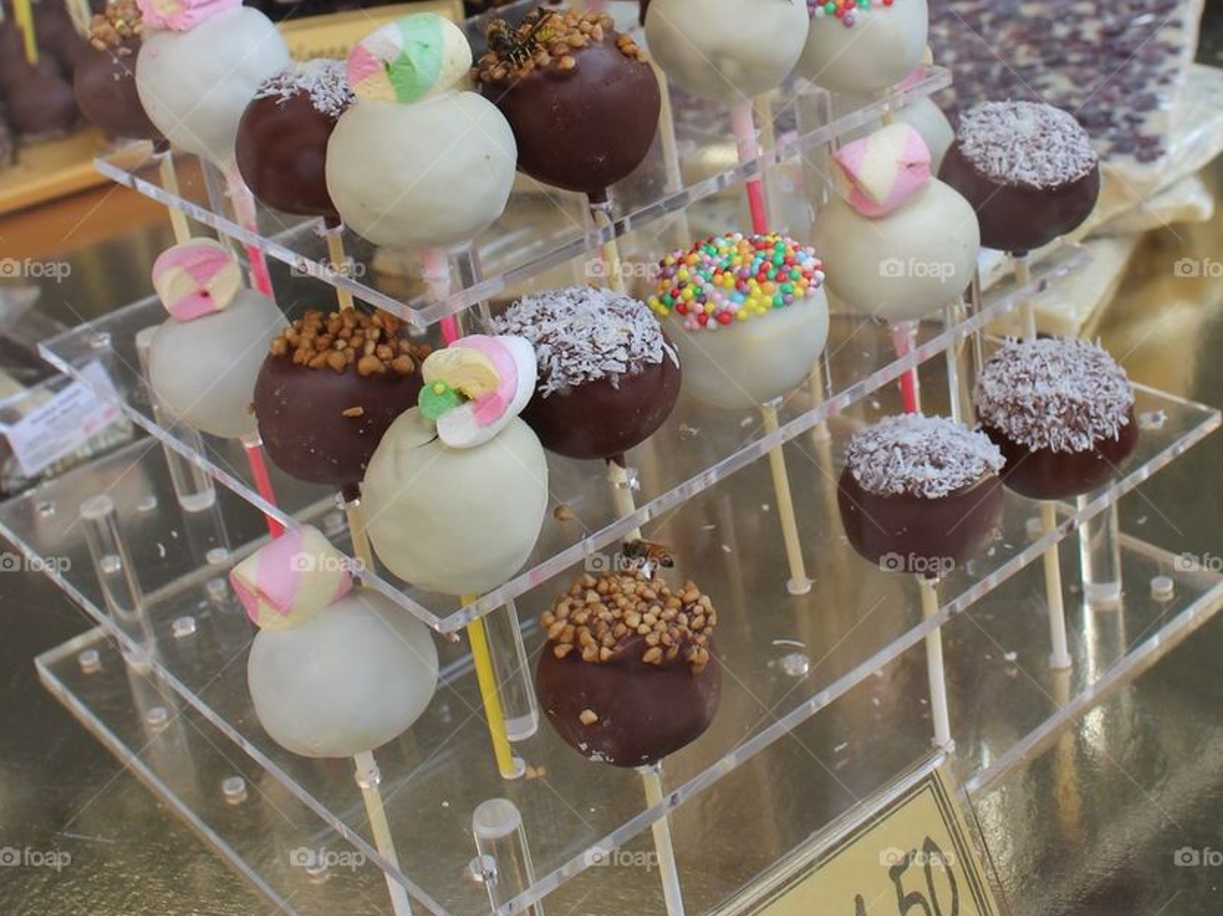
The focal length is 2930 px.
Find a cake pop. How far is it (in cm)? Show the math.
Pixel: (461, 471)
Endpoints: (435, 589), (491, 336)
Span in pixels = sqrt((491 - 435)^2 + (589 - 336)^2) = 259 px
Actual span ≈ 5.6 cm
Distance = focal length * actual span / span in pixels = 2930 * 5.6 / 259 = 63.4 cm
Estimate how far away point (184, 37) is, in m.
0.714
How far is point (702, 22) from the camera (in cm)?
70.0
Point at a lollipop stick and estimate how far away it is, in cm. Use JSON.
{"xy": [388, 854], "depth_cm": 70.0}
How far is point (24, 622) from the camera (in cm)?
87.3
